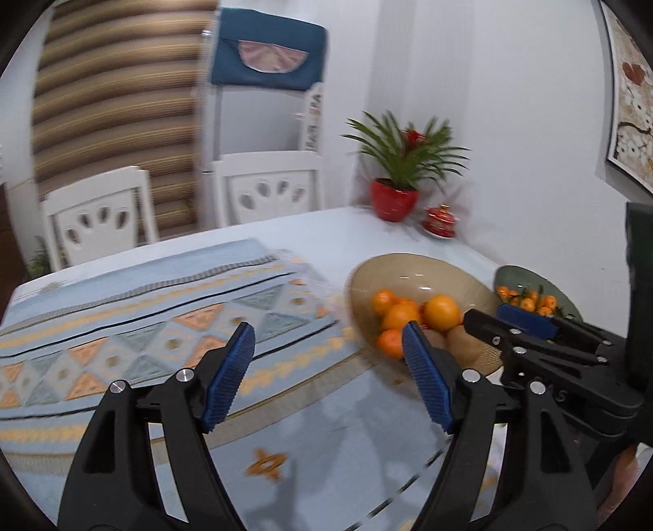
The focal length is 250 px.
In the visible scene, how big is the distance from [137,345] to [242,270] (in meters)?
0.226

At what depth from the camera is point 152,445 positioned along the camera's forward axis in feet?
0.531

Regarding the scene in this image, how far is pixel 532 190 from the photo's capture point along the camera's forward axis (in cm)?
49.7

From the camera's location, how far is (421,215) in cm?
83.0

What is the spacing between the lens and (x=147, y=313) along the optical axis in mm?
308

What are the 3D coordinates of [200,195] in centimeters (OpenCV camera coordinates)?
(-69.0, -36.5, 122.5)

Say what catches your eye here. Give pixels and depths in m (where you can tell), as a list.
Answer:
- tan glass bowl [416, 269]
- green bowl [514, 275]: 0.466 m

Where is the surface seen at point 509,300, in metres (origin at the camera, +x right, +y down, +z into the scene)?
(0.375, 0.078, 0.411)

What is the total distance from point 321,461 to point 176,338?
240 mm

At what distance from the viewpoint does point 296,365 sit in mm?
293

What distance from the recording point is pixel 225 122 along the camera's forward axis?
3.046ft

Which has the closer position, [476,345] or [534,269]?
[476,345]

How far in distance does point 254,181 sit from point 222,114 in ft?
1.700

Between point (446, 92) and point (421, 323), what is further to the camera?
point (446, 92)

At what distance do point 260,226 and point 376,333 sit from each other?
0.412 metres

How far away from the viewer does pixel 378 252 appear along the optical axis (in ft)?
1.951

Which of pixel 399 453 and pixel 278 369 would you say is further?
pixel 278 369

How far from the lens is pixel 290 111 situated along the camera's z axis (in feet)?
3.484
